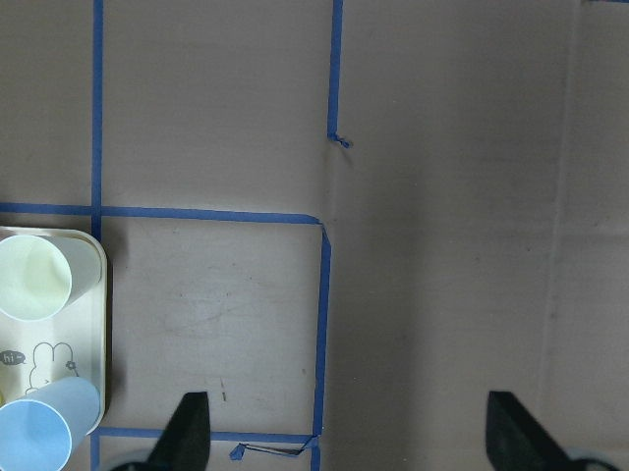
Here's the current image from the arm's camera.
Prompt: How far up or down in the gripper frame must the TCP shift to be aligned with the blue cup at pixel (44, 436) (centimetres)? Roughly is fine. Say it as you would aloud.
Response: Eighteen centimetres down.

Prompt: What's the distance from the claw tips to the pale green cup at pixel (34, 278) (centimetres)? Roughly is fine. Say it as you would aloud.
Response: Forty-two centimetres.

Prompt: The blue cup at pixel (44, 436), left of the hand or right of it?
Response: Left.

Prompt: depth of the blue cup at pixel (44, 436)
(in centimetres) Roughly is fine. Say it as you would aloud.
Response: Forty-six centimetres.

